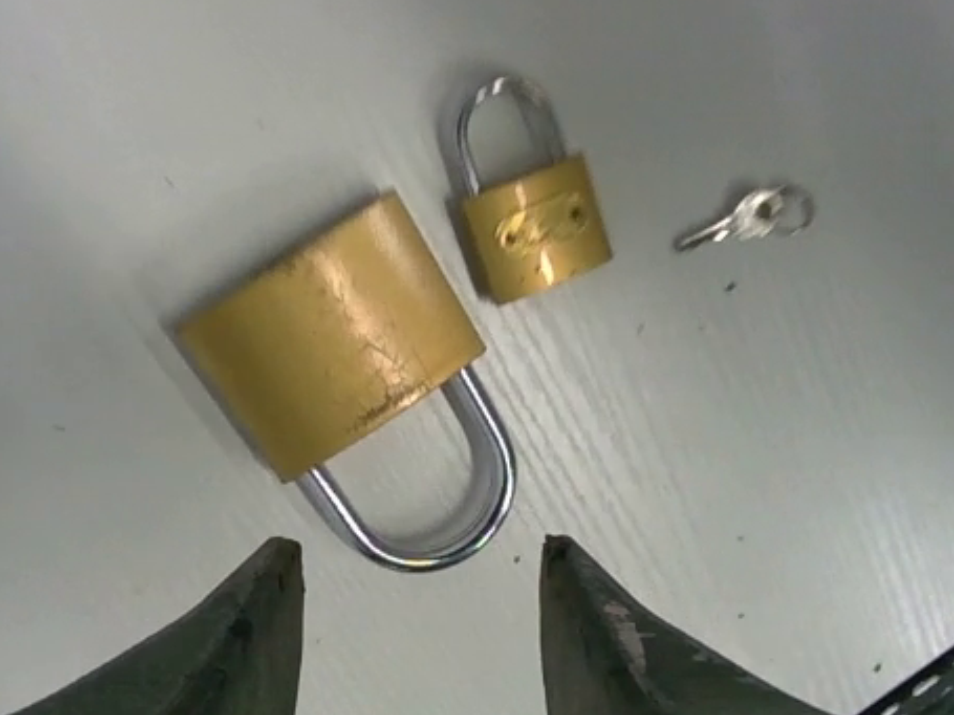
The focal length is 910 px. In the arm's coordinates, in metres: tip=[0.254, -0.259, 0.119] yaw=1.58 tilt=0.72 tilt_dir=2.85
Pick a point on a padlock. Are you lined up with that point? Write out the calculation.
Padlock: pixel (340, 336)
Where the gripper would land, going straight down: (334, 443)
Offset right in the image ≈ 0.002 m
Offset up in the image ≈ 0.028 m
Image right, in the arm's axes = (cos(yaw), sin(yaw)) = (cos(1.58), sin(1.58)) = (-0.009, 1.000)
Image up, in the arm's axes = (-sin(yaw), cos(yaw)) = (-1.000, -0.009)
Move = offset right × image right + offset up × image up = 0.002 × (-0.009, 1.000) + 0.028 × (-1.000, -0.009) = (-0.028, 0.002) m
Target = tip + move = (0.254, -0.259) + (-0.028, 0.002) = (0.226, -0.257) m
Distance to move = √((-0.028)² + 0.002²) = 0.028 m
Lined up (within 0.02 m)? 0.028 ≥ 0.02, so no
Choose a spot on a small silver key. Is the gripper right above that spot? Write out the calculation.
Small silver key: pixel (772, 214)
Where the gripper would land, going straight down: (334, 443)
Offset right in the image ≈ 0.140 m
Offset up in the image ≈ 0.059 m
Image right, in the arm's axes = (cos(yaw), sin(yaw)) = (cos(1.58), sin(1.58)) = (-0.009, 1.000)
Image up, in the arm's axes = (-sin(yaw), cos(yaw)) = (-1.000, -0.009)
Move = offset right × image right + offset up × image up = 0.140 × (-0.009, 1.000) + 0.059 × (-1.000, -0.009) = (-0.060, 0.139) m
Target = tip + move = (0.254, -0.259) + (-0.060, 0.139) = (0.194, -0.120) m
Distance to move = √((-0.060)² + 0.139²) = 0.151 m
Lined up (within 0.02 m)? 0.151 ≥ 0.02, so no
